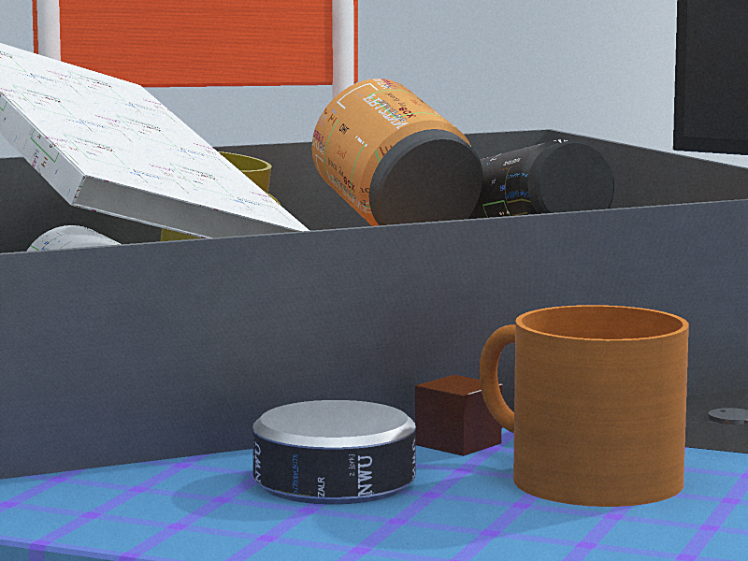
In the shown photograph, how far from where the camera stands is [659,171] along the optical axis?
1.453 metres

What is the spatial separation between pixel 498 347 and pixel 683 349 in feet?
0.365

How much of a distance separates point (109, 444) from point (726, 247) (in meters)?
0.405

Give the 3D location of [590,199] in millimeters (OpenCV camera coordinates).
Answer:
(142, -53, 1286)

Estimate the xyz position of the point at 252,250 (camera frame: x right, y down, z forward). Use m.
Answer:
(-0.066, -0.017, 1.074)

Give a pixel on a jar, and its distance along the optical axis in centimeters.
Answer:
(395, 156), 130.1 centimeters

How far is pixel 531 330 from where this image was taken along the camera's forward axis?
3.270 feet

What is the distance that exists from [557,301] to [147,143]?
28.3cm

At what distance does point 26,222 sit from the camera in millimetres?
1425

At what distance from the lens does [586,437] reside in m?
0.984

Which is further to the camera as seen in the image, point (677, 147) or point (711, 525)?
point (677, 147)

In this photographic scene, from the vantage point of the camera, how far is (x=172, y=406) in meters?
1.070

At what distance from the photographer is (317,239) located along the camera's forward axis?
1090mm

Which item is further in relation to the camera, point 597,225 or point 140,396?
point 597,225

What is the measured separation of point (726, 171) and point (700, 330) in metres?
0.203

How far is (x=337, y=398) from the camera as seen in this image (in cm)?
111.2

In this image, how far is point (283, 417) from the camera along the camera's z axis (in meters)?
1.025

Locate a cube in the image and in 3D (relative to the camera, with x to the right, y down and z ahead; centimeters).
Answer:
(454, 416), at (4.5, 7.5, 108.0)
